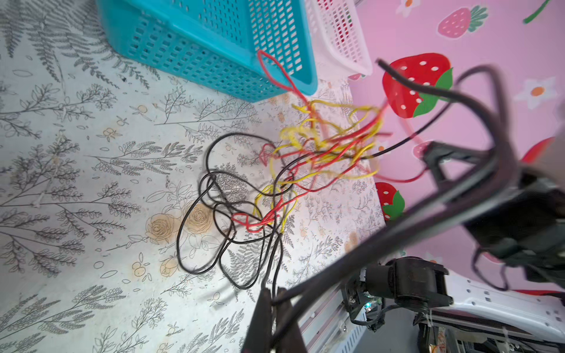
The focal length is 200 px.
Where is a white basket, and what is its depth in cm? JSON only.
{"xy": [338, 39], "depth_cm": 53.7}
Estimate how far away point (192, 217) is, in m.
0.232
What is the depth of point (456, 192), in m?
0.070
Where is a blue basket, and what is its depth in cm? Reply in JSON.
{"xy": [199, 39], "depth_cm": 16.0}
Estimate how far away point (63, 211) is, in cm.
16.2
